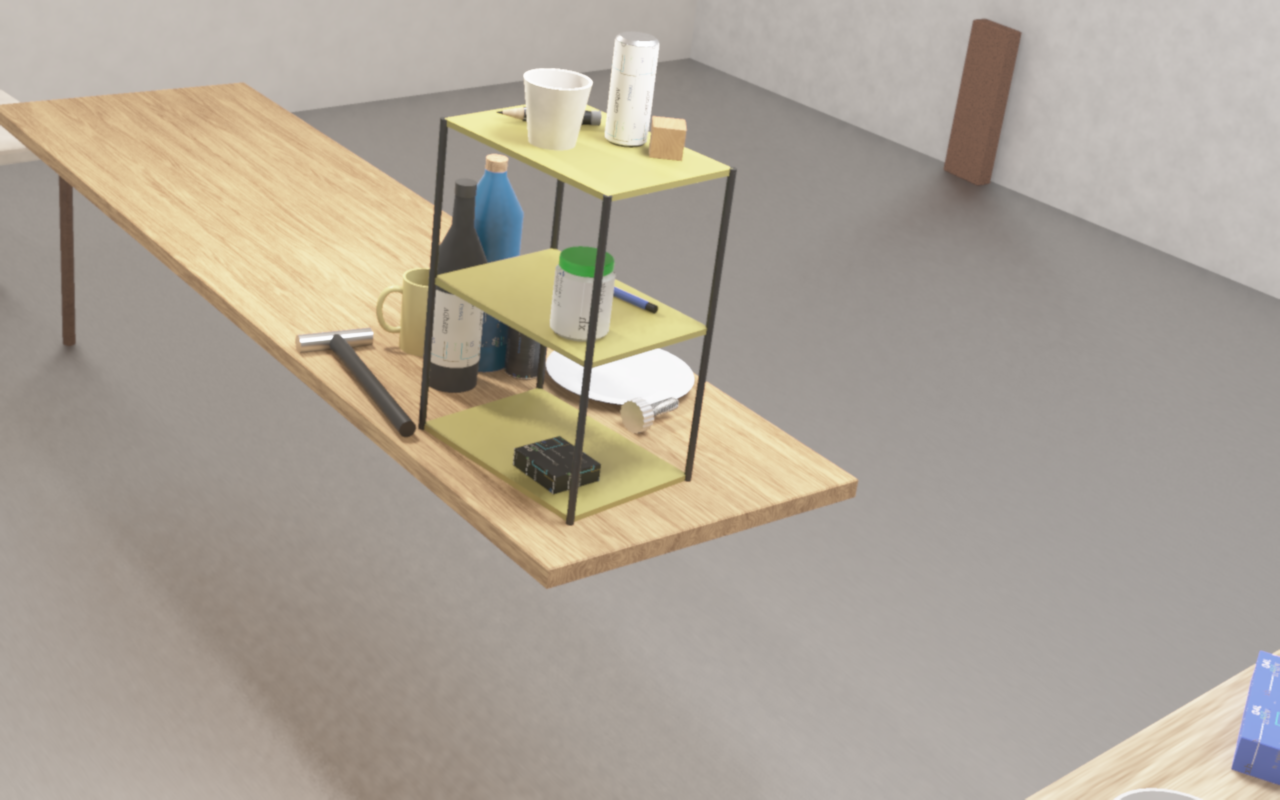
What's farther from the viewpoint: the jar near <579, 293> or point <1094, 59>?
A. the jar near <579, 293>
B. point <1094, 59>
B. point <1094, 59>
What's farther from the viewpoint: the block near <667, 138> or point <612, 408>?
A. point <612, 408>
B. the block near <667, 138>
A. point <612, 408>
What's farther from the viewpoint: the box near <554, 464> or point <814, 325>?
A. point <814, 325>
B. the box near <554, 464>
A. point <814, 325>
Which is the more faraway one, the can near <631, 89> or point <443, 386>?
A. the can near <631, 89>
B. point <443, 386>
B. point <443, 386>
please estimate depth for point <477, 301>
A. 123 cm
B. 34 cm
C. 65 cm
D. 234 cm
D. 234 cm
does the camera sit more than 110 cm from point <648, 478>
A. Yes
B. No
A. Yes
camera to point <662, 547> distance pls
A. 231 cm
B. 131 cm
A. 231 cm
